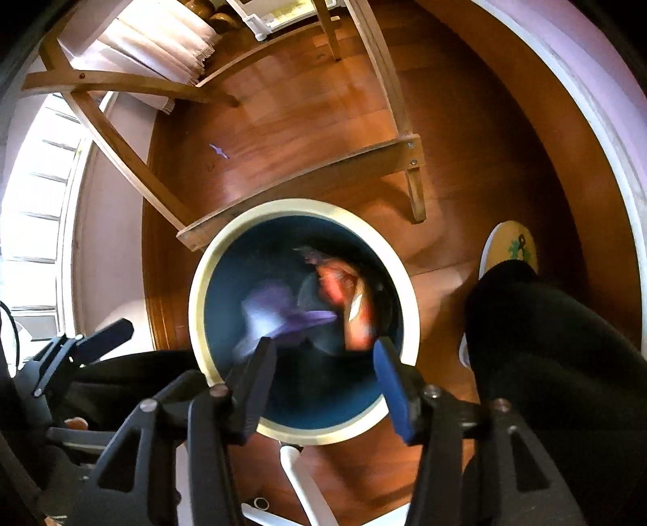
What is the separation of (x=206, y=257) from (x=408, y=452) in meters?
0.509

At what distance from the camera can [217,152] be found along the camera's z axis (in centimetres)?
57.2

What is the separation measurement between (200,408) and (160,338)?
2.069ft

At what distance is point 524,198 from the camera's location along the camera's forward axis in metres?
0.341

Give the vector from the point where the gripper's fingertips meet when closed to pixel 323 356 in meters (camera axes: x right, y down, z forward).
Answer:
(-0.002, 0.103, 0.301)

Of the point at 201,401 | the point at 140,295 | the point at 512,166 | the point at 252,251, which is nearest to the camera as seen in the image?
the point at 201,401

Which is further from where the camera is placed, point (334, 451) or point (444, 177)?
point (334, 451)

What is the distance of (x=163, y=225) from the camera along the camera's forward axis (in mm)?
615

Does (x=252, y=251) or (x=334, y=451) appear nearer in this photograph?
(x=252, y=251)

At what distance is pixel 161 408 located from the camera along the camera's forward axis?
0.066m

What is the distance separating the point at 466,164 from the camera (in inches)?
15.05

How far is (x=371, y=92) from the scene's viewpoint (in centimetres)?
44.6

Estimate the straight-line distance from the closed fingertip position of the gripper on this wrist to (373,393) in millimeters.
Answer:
129

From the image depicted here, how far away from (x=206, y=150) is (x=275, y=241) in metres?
0.520

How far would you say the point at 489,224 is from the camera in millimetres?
370

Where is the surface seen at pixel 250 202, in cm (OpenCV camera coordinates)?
(-10.8, -11.2, 34.0)

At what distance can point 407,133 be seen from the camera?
0.867 feet

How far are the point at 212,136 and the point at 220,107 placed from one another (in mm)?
114

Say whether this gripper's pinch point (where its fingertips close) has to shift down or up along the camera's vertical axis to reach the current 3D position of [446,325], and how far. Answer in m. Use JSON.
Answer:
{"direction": "down", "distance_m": 0.047}

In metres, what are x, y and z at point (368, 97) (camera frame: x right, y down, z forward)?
(0.101, -0.411, 0.448)

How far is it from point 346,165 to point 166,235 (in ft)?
1.924

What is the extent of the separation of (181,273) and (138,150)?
43.6 centimetres

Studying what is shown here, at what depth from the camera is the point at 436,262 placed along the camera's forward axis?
15.92 inches

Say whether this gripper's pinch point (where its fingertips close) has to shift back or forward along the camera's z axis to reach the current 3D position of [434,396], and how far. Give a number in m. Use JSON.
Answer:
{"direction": "back", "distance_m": 0.055}

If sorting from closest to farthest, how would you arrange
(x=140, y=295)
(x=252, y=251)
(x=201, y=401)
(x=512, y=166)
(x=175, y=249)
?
(x=201, y=401) < (x=252, y=251) < (x=512, y=166) < (x=140, y=295) < (x=175, y=249)

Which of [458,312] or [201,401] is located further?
[458,312]

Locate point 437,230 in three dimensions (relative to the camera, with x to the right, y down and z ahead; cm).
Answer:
(20.3, -8.5, 40.3)
